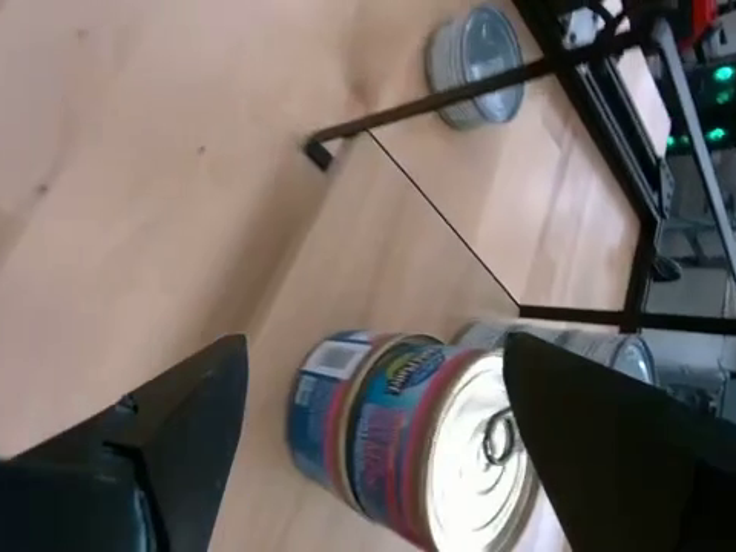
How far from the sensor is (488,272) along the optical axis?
1.138ft

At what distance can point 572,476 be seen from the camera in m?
0.086

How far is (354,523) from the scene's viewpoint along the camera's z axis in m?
0.267

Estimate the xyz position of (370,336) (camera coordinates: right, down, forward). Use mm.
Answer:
(1, 28, 235)

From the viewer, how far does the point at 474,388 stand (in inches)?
7.59

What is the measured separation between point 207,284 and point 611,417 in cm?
21.1

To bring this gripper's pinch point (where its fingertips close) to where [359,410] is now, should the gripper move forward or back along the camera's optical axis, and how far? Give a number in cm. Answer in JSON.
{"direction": "forward", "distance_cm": 9.3}

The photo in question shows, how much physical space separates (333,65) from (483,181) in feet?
0.570

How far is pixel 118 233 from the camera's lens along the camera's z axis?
0.219 meters

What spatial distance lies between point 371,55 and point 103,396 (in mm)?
258

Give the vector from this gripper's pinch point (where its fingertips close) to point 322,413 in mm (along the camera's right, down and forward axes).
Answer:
(-21, 40, 106)

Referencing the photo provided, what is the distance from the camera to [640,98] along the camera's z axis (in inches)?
26.19

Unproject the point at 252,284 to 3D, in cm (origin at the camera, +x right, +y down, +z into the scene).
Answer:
(-6.3, 0.5, 26.9)

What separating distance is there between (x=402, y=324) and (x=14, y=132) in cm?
20.7

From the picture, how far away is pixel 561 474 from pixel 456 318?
0.772ft

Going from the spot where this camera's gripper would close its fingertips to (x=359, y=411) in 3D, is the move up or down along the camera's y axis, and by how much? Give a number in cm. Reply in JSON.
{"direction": "down", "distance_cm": 3.6}

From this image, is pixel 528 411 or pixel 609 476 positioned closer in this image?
pixel 609 476

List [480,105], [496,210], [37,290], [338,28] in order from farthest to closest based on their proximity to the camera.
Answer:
[496,210], [480,105], [338,28], [37,290]

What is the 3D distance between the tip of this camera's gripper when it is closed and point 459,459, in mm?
96

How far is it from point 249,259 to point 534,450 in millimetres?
200

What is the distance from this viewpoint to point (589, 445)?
0.266ft

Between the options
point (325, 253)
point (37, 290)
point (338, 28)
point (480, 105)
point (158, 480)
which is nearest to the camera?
point (158, 480)

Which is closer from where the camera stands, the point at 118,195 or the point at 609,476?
the point at 609,476

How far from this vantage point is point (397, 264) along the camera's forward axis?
28.4cm

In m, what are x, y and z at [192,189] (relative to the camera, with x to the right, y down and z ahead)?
(-0.087, -0.043, 0.244)

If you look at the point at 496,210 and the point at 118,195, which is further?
the point at 496,210

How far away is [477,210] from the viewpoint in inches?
16.49
